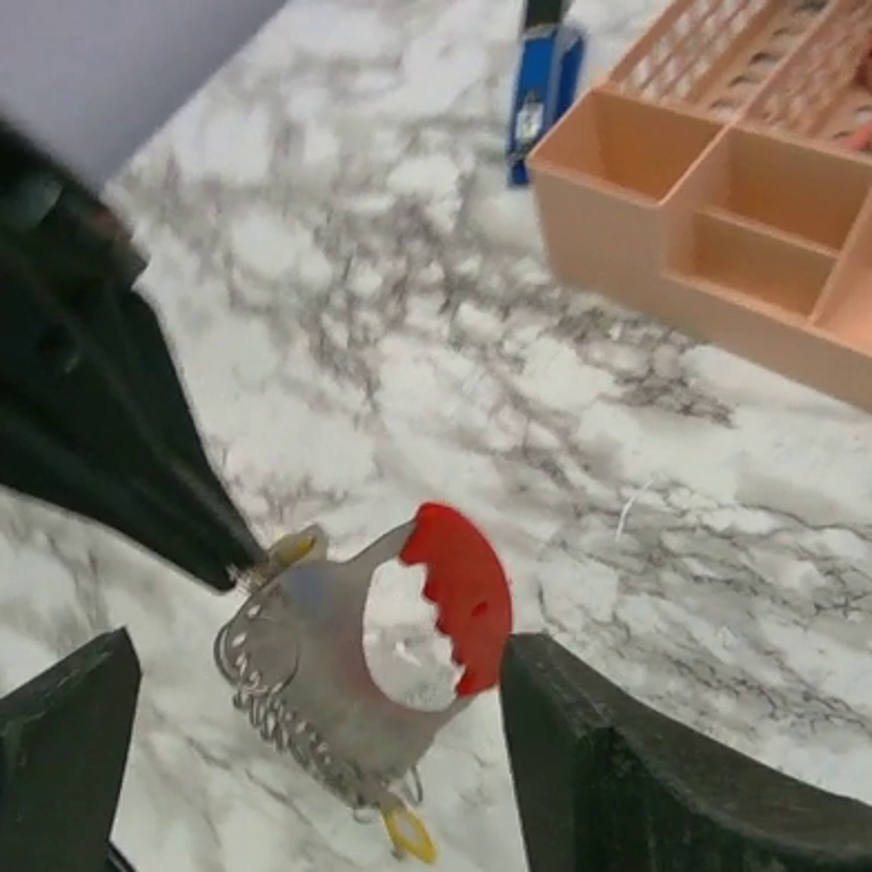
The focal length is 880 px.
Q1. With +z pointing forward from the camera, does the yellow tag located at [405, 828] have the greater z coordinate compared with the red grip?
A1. Yes.

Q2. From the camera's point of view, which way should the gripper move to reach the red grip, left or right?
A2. Right.

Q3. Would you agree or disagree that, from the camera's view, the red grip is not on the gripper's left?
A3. Agree.

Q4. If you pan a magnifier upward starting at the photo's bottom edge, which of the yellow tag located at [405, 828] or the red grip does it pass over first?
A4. The yellow tag.

